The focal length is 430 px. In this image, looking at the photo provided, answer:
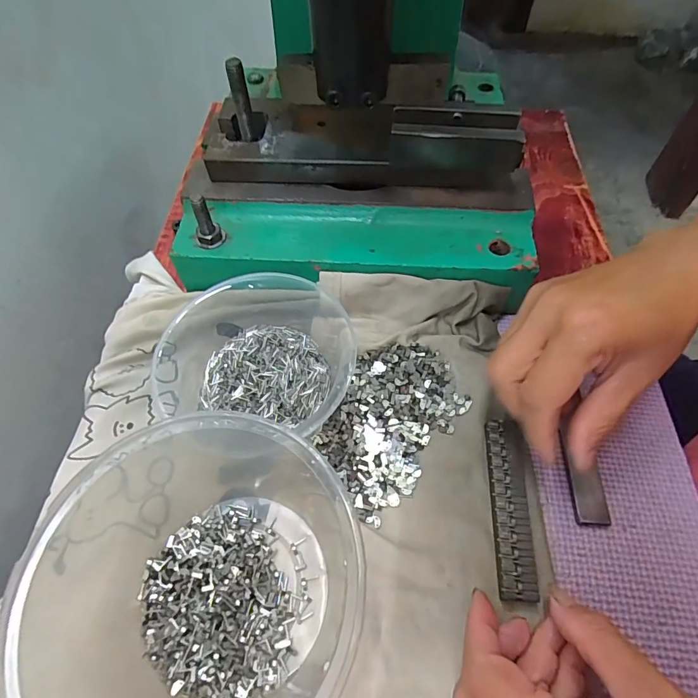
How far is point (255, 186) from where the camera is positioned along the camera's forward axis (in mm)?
320

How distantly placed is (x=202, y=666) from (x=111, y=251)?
19.52 inches

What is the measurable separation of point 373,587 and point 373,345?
148 millimetres

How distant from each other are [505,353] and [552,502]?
0.338 ft

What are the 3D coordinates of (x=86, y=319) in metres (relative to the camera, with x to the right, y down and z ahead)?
(-0.312, -0.035, 0.509)

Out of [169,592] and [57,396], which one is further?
[57,396]

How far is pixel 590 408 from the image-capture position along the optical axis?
0.711ft

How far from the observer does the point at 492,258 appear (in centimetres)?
29.7

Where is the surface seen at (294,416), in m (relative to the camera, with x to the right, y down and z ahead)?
(-0.035, 0.043, 0.276)

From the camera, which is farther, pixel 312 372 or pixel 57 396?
pixel 57 396

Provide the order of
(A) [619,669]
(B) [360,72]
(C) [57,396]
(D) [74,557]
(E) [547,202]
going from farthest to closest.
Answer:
(C) [57,396] → (E) [547,202] → (B) [360,72] → (D) [74,557] → (A) [619,669]

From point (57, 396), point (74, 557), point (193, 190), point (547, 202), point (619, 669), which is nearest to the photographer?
point (619, 669)

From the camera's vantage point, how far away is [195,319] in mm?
309

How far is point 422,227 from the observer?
30.8cm

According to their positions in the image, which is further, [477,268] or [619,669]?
[477,268]

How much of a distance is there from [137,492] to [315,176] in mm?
245

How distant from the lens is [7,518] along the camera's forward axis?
0.41m

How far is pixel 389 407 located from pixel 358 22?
0.749 feet

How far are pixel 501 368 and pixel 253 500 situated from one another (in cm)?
16.5

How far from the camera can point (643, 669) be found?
0.17 metres

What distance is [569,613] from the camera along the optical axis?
197mm

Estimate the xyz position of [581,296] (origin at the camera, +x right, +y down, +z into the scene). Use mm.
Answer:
(112, -25, 206)

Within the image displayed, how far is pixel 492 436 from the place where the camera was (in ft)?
0.87
